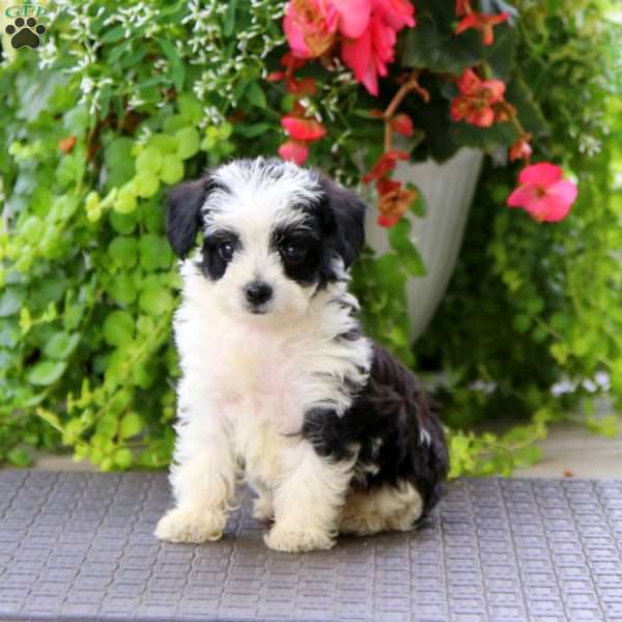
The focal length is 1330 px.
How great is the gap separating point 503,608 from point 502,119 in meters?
1.20

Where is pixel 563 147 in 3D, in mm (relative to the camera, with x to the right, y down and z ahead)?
(647, -418, 3418)

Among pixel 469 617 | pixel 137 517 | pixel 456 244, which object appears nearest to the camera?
pixel 469 617

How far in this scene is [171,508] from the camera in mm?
2861

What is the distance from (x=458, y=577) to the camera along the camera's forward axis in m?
2.44

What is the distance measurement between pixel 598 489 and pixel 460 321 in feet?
3.22

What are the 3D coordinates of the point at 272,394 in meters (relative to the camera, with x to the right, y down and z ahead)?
(-0.07, 0.16, 2.51)

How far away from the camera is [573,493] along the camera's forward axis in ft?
9.64

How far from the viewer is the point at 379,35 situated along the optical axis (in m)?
2.80

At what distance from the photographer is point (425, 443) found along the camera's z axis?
104 inches

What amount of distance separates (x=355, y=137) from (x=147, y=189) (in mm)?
497

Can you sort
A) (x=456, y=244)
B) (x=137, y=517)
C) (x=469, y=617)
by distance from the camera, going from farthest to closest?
(x=456, y=244)
(x=137, y=517)
(x=469, y=617)

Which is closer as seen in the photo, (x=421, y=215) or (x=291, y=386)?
(x=291, y=386)

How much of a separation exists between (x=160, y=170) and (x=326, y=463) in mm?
799

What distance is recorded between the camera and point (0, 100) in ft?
10.3

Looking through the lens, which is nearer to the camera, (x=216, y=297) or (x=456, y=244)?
(x=216, y=297)

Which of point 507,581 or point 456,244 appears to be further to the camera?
point 456,244

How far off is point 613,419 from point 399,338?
679 millimetres

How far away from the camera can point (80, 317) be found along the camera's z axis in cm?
302

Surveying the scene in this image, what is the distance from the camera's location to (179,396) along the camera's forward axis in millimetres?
2600

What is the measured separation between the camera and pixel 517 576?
245cm

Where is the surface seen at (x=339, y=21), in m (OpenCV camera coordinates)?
(0.06, -0.60, 2.75)

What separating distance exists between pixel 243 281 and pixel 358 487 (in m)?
0.52
